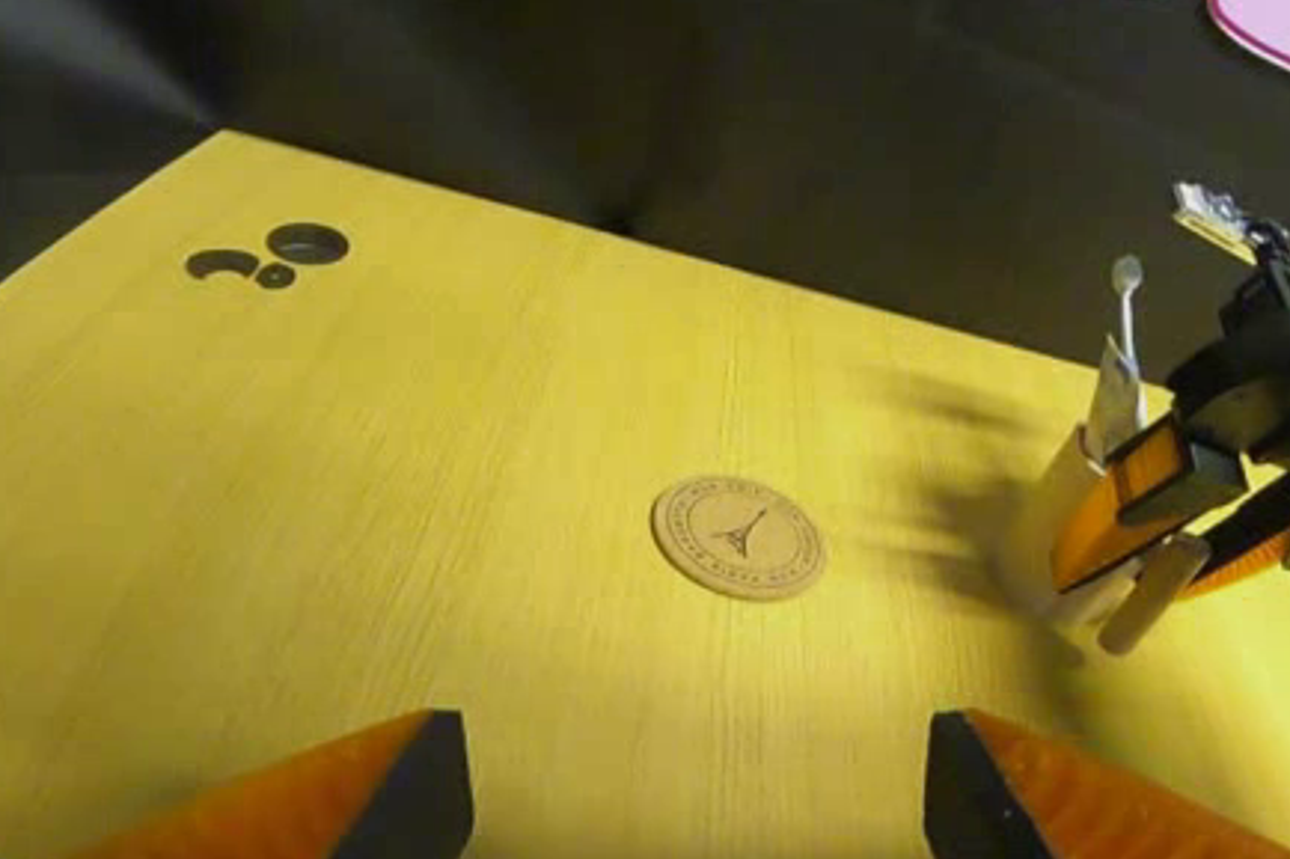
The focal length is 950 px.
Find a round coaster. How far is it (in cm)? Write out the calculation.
Location: (735, 536)
Opposite edges: (649, 516), (825, 557)
Size in pixels = √((825 - 649)² + (557 - 516)²) = 181 px
Physical size ≈ 9.3 cm
Depth = focal length · physical size / size in pixels = 950 · 9.3 / 181 = 48.8 cm
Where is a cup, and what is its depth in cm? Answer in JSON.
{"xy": [1035, 539], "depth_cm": 47.2}
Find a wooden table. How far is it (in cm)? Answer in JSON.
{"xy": [153, 554], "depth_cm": 32.6}
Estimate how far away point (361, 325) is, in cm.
51.8
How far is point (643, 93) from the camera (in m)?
0.618
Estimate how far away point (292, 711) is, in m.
0.290
